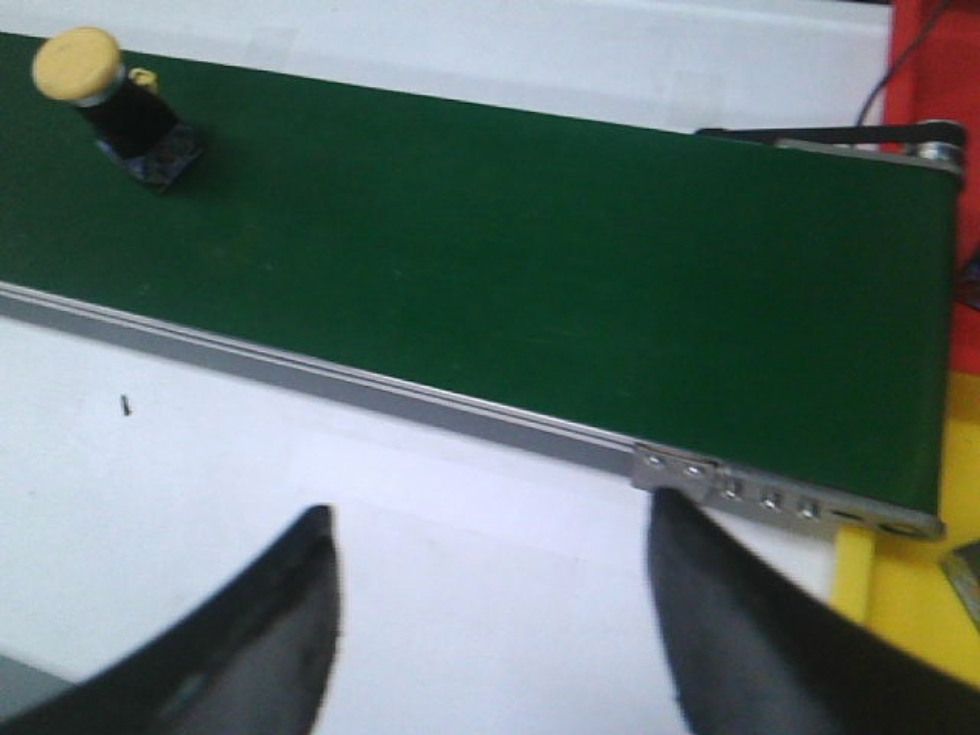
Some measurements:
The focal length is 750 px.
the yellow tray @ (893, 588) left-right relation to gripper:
right
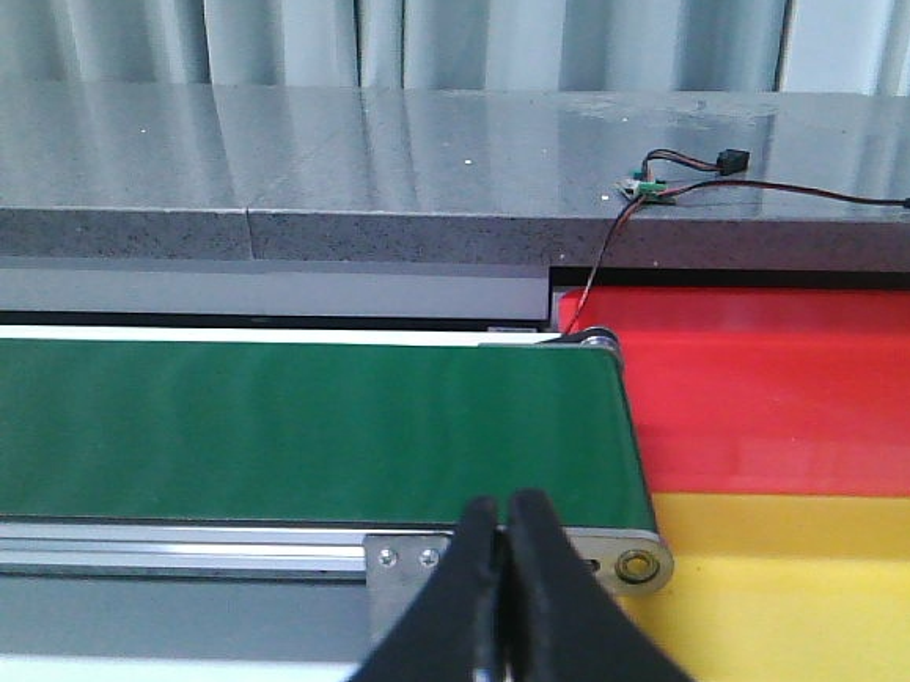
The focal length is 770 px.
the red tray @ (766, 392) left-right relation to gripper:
right
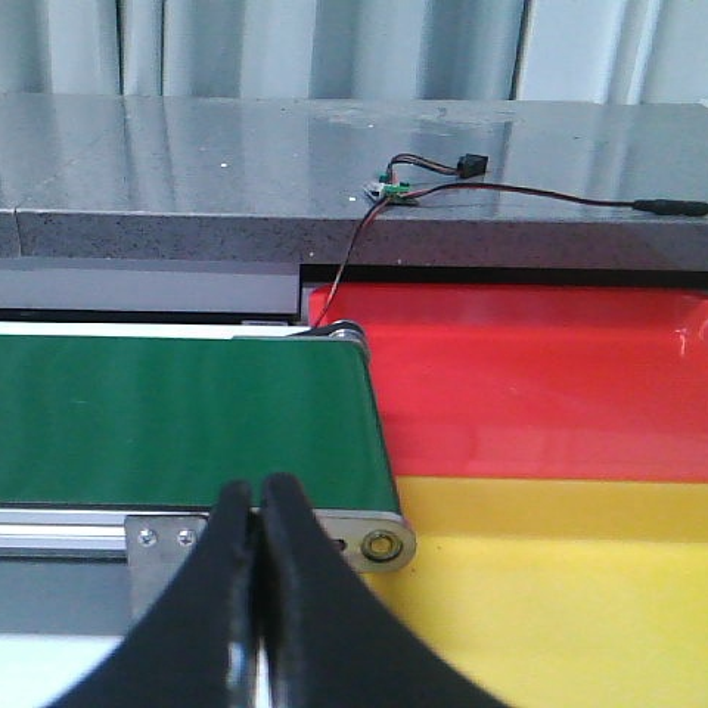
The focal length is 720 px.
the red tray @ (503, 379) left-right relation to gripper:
right
